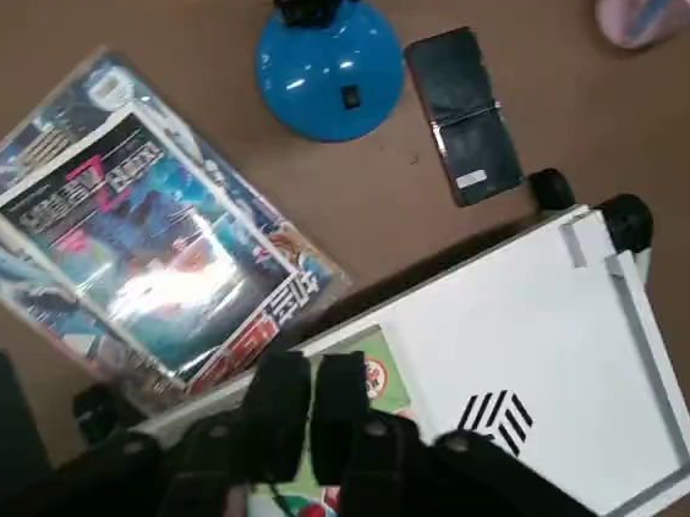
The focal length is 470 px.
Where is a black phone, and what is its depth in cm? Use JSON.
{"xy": [460, 106], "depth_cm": 46.8}
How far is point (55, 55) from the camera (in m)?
0.399
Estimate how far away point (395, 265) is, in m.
0.467
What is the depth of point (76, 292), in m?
0.366
